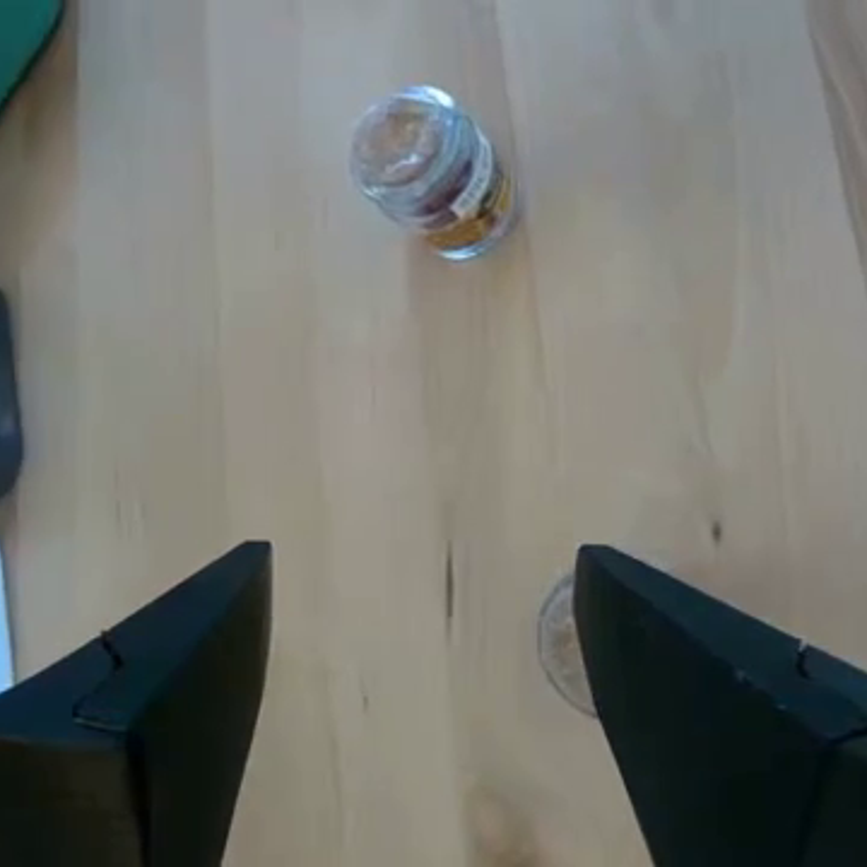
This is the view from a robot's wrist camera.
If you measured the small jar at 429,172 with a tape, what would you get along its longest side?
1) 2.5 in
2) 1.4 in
1)
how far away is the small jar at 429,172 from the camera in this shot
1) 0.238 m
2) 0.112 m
1)
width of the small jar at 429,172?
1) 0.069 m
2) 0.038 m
2)
